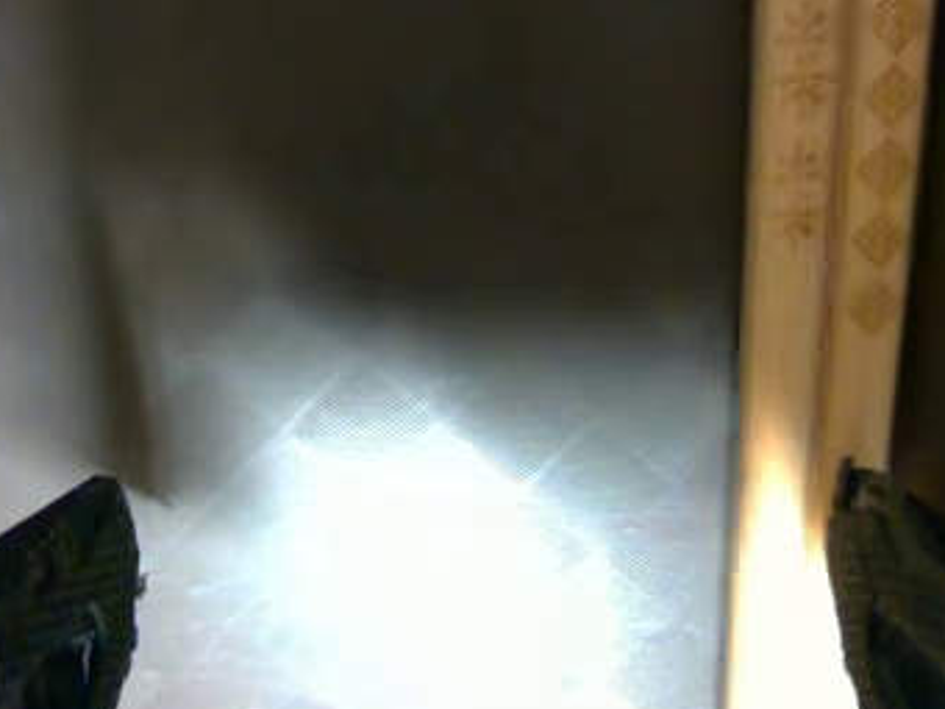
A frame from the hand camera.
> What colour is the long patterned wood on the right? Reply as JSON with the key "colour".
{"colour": "light brown"}
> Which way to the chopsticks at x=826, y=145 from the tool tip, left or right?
right
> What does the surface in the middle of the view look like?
Shiny, with a faint diamond pattern
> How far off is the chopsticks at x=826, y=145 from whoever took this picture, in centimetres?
about 8.7 centimeters
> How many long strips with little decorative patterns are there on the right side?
There are two patterned strips.
